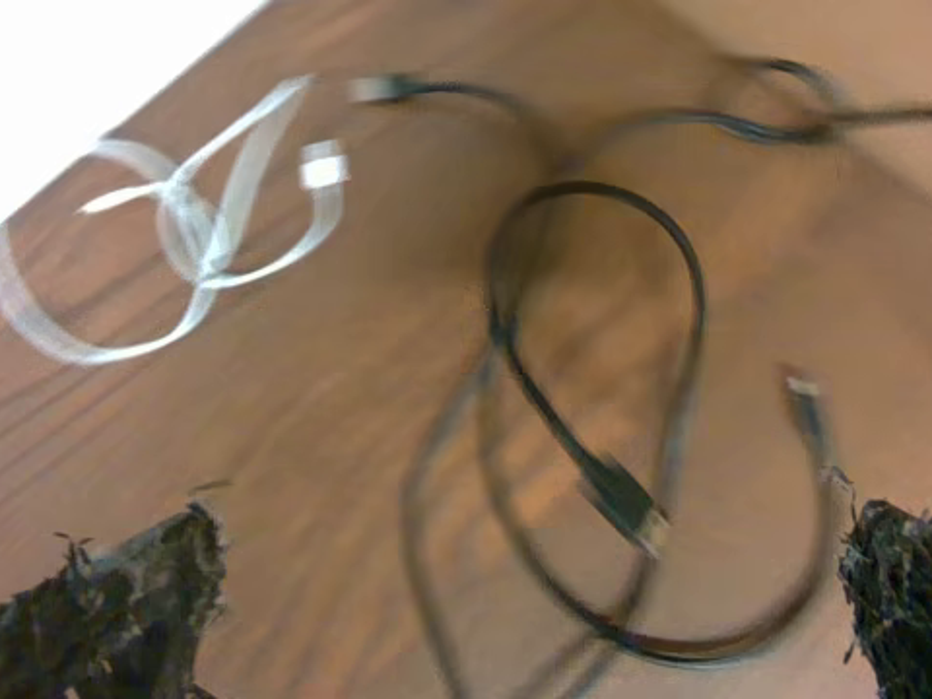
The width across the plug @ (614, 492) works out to 2.2 cm.
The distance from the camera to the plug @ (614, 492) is 28.7 cm.
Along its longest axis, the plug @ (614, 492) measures 4.8 cm.
